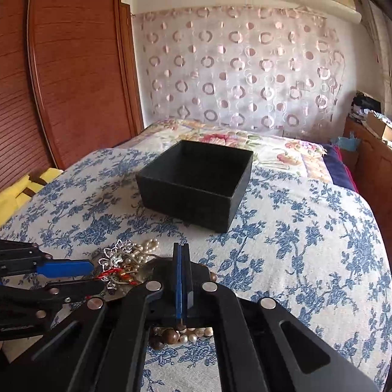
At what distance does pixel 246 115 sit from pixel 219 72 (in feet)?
1.878

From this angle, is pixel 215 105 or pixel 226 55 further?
pixel 215 105

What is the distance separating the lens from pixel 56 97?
642mm

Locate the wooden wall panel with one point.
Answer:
[1,90]

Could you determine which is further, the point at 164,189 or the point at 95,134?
the point at 95,134

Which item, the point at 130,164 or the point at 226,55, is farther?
the point at 226,55

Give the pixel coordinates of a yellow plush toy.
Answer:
(16, 196)

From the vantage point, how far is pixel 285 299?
0.491 ft

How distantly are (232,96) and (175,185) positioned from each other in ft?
6.458

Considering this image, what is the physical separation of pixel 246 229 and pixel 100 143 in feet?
3.718

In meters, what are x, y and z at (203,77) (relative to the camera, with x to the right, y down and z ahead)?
(0.107, -1.307, 1.755)

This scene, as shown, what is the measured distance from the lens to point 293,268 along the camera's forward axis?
177mm

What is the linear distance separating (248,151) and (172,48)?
2115 mm

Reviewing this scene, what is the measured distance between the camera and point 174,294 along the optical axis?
7.6 centimetres

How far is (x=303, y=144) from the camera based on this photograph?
1156mm

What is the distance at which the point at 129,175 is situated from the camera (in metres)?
0.338

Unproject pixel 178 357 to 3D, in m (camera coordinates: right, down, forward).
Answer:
(-0.011, 0.136, 0.112)

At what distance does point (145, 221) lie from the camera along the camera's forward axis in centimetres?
24.4

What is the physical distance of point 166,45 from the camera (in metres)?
1.589
